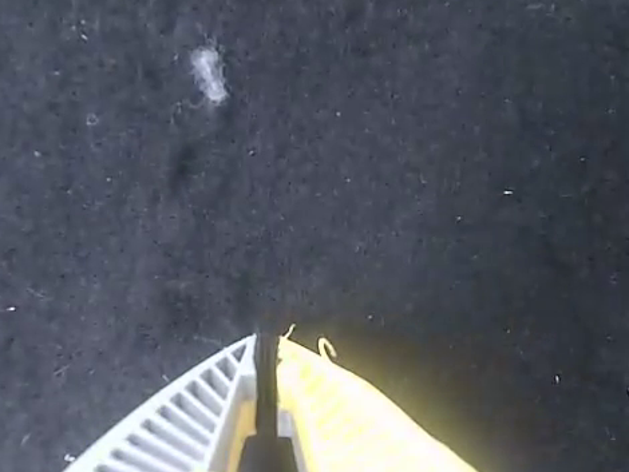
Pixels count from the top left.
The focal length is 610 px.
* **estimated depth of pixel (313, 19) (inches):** 6.0
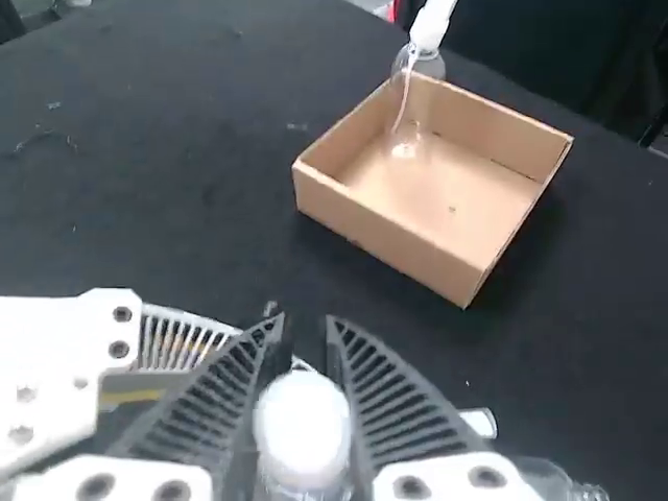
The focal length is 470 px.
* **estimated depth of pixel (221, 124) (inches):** 16.2
